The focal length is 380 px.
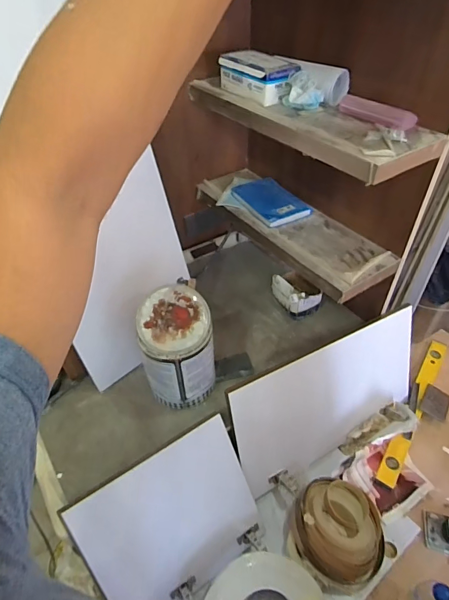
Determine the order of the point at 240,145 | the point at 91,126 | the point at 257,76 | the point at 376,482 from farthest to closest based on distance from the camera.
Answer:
the point at 240,145
the point at 376,482
the point at 257,76
the point at 91,126

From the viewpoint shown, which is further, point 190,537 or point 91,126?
point 190,537

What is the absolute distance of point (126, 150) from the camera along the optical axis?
23.9 cm

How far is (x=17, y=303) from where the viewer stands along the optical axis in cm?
20.0

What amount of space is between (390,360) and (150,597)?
2.762ft

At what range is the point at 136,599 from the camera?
787 millimetres

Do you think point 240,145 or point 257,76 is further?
point 240,145

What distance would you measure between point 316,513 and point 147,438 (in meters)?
0.434

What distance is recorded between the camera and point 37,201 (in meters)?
0.203

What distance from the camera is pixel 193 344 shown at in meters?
0.814

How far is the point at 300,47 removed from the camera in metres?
0.918

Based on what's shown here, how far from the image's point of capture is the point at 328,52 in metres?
0.858

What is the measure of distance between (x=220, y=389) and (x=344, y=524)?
0.432 meters

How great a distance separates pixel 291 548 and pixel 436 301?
139.0 centimetres

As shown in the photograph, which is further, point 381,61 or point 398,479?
point 398,479

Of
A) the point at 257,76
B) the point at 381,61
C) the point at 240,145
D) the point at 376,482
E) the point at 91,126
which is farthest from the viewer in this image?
the point at 240,145

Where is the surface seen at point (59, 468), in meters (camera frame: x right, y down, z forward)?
(-0.354, 0.360, 0.823)

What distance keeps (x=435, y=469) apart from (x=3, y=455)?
123.6 cm

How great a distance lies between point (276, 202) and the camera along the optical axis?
109.7cm

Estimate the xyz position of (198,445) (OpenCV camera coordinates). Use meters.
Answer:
(-0.055, 0.311, 0.821)

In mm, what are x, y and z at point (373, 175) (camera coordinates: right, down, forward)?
(258, -214, 663)

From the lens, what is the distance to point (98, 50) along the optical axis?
19.8 cm

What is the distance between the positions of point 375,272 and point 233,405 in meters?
0.474
